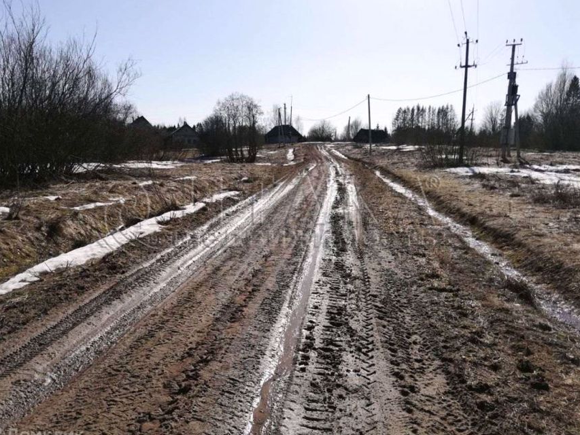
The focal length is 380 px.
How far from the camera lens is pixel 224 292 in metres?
4.79

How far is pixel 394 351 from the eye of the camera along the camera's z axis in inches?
136

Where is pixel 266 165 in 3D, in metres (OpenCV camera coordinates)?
(-1.79, -3.91, 28.78)

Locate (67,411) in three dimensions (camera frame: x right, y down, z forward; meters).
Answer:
(-1.53, 1.33, 2.59)

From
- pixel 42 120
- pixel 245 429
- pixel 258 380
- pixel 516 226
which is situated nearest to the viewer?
pixel 245 429

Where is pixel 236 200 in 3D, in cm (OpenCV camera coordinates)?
(-173, -56, 1243)

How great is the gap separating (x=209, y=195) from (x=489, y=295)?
32.2 ft

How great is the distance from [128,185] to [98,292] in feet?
27.4

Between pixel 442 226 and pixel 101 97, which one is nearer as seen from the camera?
pixel 442 226

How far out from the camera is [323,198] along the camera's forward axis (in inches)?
501

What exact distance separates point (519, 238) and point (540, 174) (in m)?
15.0

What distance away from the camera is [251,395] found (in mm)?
2804

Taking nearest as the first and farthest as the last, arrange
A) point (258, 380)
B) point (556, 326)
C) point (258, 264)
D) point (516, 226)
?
point (258, 380) < point (556, 326) < point (258, 264) < point (516, 226)

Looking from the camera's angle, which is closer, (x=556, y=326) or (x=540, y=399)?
(x=540, y=399)

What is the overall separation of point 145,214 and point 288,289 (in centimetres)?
608

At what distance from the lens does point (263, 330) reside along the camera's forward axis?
3.81m

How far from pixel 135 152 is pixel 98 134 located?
8.21 m

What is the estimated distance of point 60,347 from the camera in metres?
3.42

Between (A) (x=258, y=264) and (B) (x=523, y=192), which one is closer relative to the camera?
(A) (x=258, y=264)

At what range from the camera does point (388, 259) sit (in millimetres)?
6236

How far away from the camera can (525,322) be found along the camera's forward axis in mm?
4108

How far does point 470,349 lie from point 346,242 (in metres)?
3.81

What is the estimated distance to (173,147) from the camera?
39.9 meters
